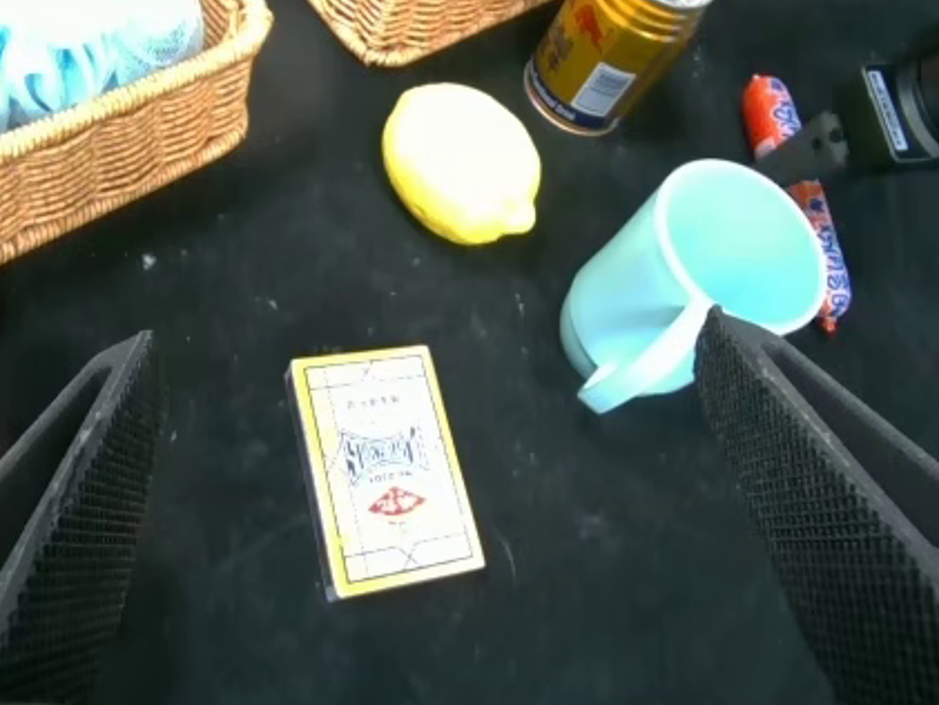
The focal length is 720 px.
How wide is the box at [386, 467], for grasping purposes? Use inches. around 2.5 inches
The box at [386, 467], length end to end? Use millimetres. around 98 millimetres
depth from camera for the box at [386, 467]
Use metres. around 0.291 metres
